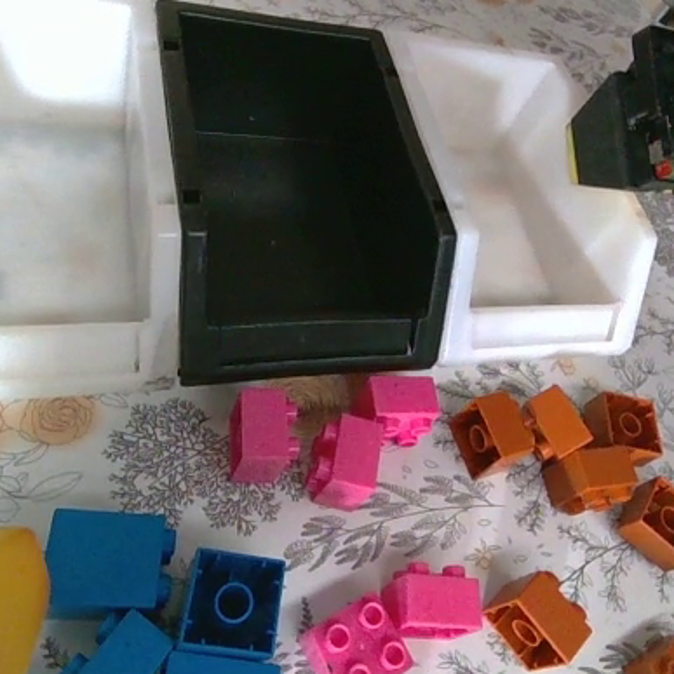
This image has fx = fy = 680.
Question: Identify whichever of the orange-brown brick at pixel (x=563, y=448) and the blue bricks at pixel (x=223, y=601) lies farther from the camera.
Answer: orange-brown brick

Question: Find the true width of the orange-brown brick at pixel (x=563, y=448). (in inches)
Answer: 0.9

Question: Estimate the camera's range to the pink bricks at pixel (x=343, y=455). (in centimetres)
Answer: 28.3

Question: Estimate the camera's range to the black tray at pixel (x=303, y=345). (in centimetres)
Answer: 29.7

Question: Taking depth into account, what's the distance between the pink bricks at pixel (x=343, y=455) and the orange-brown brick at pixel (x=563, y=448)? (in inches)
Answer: 4.4

